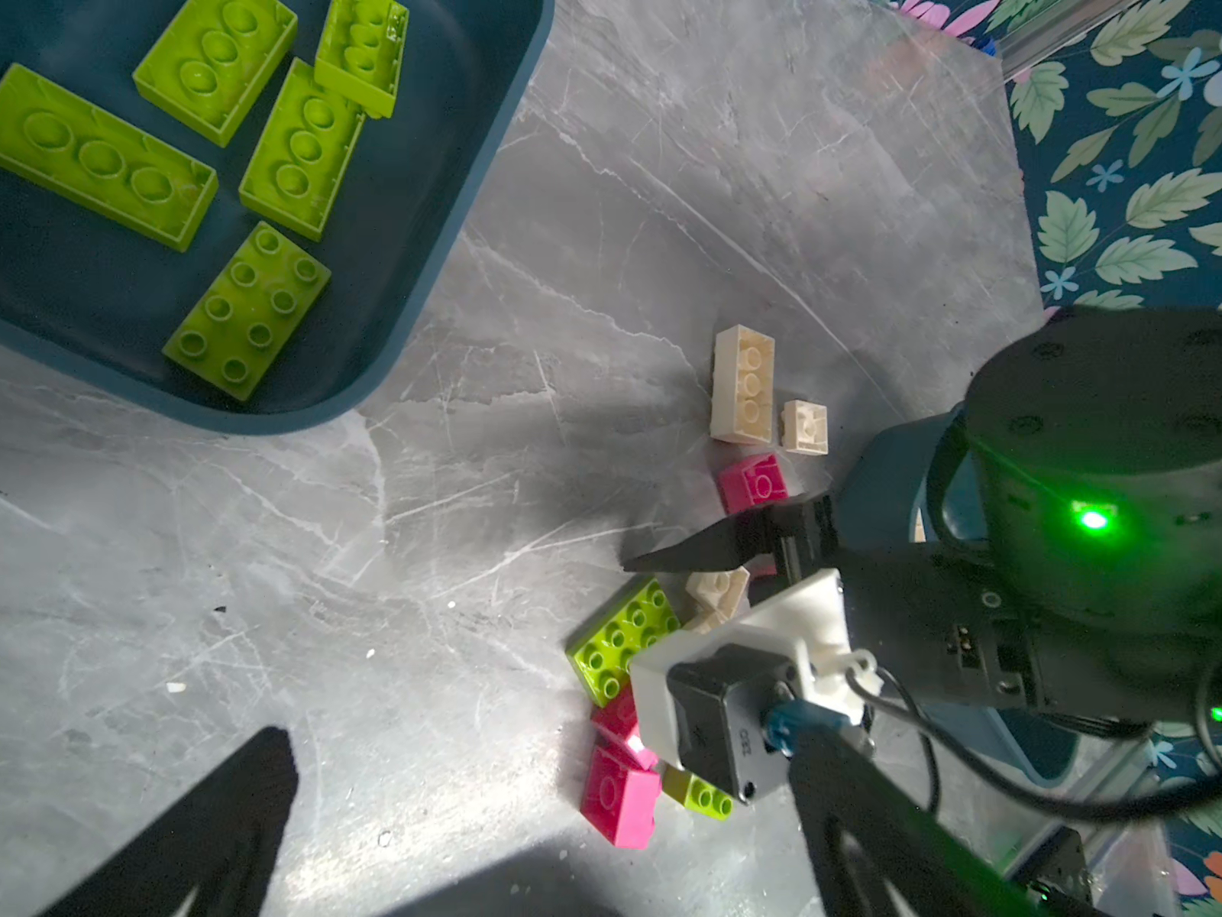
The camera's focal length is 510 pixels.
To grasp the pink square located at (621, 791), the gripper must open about 4 cm.
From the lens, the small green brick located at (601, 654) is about 26 cm away.
